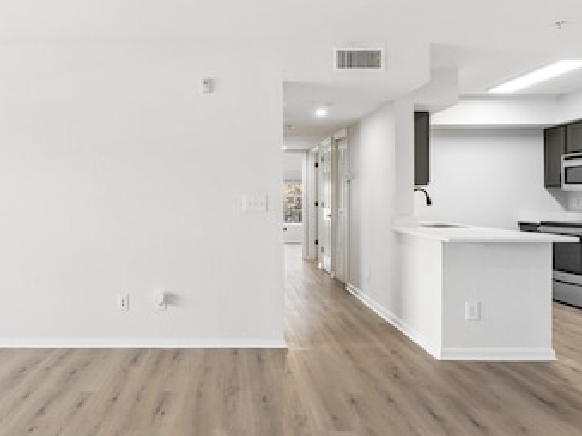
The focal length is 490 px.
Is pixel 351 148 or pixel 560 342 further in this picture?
pixel 351 148

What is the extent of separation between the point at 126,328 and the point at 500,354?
2822mm

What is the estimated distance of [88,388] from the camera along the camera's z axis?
2.92 meters

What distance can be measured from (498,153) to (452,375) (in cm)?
406

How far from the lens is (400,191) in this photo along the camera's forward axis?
15.9ft

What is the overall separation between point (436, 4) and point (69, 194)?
299 cm

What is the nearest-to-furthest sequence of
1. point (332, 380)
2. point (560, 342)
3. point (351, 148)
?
point (332, 380) < point (560, 342) < point (351, 148)

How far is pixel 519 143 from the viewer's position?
668 centimetres

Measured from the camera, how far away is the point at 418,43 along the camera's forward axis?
3.91 metres

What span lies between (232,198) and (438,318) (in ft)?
5.89

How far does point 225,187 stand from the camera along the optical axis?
3.85 metres

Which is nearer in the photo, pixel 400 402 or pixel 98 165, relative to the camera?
pixel 400 402

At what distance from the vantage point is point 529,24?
3675 millimetres

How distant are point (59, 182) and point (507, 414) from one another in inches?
134

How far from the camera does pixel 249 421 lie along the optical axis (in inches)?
102

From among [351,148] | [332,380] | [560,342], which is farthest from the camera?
[351,148]

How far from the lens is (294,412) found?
273cm

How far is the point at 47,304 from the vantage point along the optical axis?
3.69 metres

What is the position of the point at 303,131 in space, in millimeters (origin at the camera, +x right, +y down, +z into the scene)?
(136, -1248, 6987)

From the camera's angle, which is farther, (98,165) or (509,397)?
(98,165)

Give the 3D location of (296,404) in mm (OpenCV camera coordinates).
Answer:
(12, 1060, 2848)

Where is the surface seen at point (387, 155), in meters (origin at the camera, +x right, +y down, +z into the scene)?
(0.93, -0.64, 5.02)

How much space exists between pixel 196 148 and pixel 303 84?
1.04m
